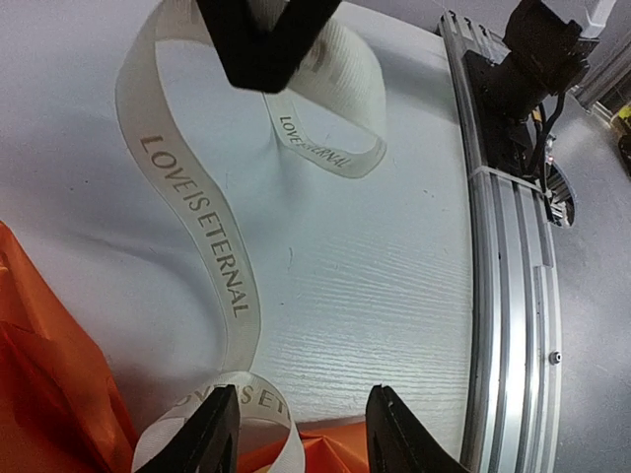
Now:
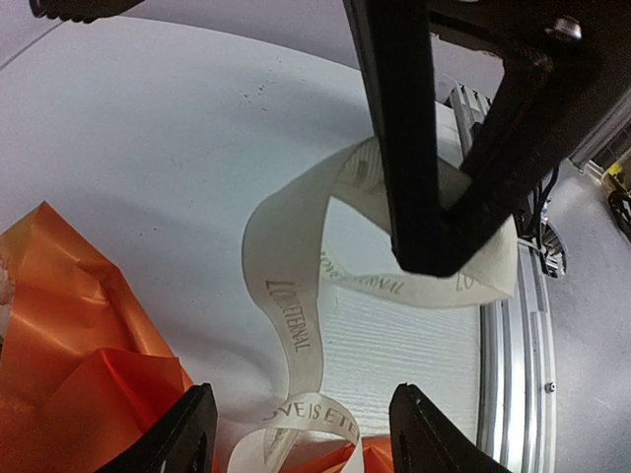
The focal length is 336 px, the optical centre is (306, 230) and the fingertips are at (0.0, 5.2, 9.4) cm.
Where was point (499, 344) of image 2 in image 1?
[495, 304]
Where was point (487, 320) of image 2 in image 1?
[482, 277]
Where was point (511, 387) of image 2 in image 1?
[508, 357]
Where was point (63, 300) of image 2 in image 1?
out of view
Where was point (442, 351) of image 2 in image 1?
[425, 313]
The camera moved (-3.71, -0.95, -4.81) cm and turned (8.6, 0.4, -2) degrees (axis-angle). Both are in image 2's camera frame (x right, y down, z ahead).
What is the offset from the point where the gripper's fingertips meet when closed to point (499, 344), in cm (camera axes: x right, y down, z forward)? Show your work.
In image 1: (495, 304)
Lens distortion: too large to triangulate
Depth ≈ 26.9 cm
Right of the camera ≈ 18.2 cm
Down from the camera ≈ 10.8 cm
From the fingertips = (right, down, depth) - fingertips = (18.2, 10.8, 26.9) - (0.0, 5.2, 9.4) = (18.2, 5.6, 17.5) cm
Between the fingers? no
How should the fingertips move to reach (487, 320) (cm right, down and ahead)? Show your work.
In image 1: (482, 277)
Lens distortion: too large to triangulate
Depth ≈ 28.8 cm
Right of the camera ≈ 17.7 cm
Down from the camera ≈ 8.8 cm
From the fingertips = (right, down, depth) - fingertips = (17.7, 8.8, 28.8) - (0.0, 5.2, 9.4) = (17.7, 3.6, 19.4) cm
Between the fingers? no
